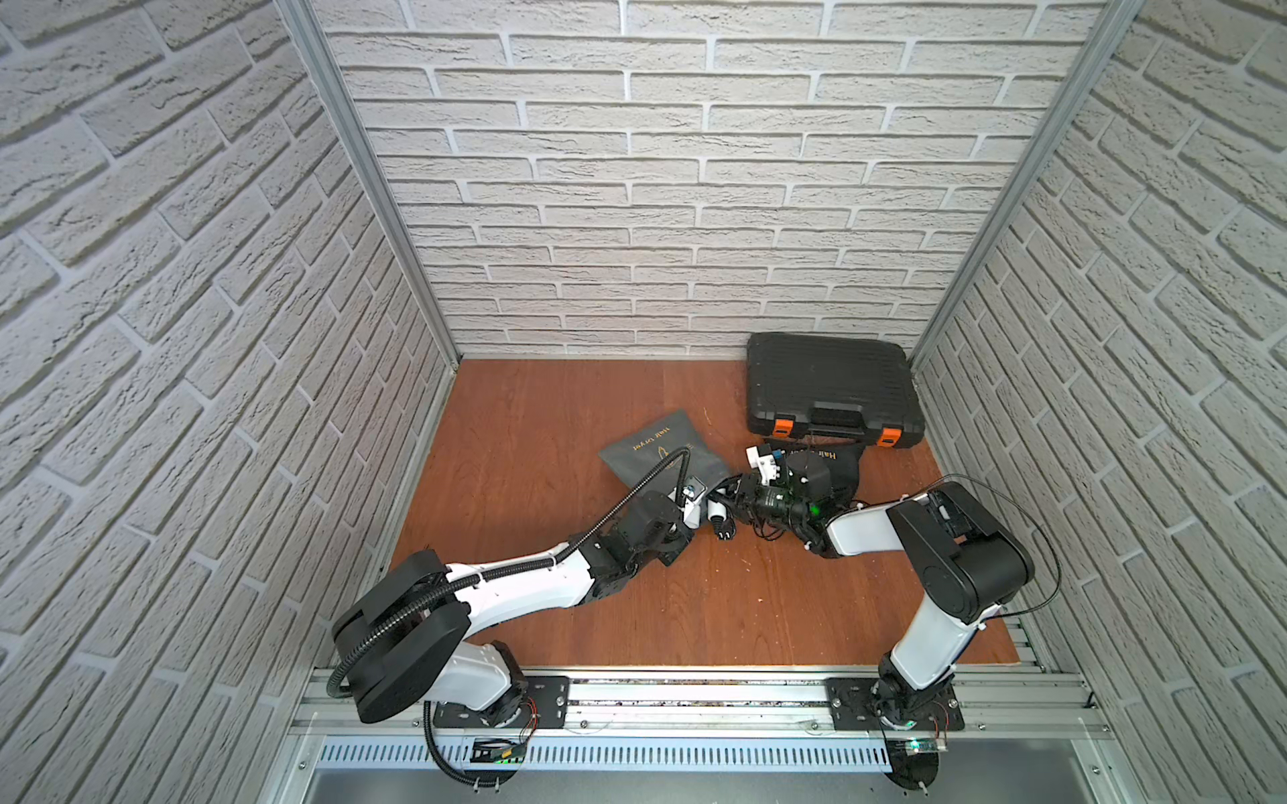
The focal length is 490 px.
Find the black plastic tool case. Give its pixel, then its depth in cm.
(874, 392), 106.9 cm
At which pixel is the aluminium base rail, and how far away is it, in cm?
(672, 724), 74.8 cm
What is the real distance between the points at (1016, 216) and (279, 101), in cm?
125.2
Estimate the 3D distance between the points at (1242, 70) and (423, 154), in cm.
115.2
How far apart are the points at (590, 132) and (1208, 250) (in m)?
0.883
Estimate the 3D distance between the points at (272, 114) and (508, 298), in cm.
51.4
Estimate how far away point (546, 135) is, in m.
0.858
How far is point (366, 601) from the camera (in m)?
0.456
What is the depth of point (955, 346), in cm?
112.2
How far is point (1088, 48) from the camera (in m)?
0.740
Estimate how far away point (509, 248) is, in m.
1.036
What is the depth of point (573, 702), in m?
0.767
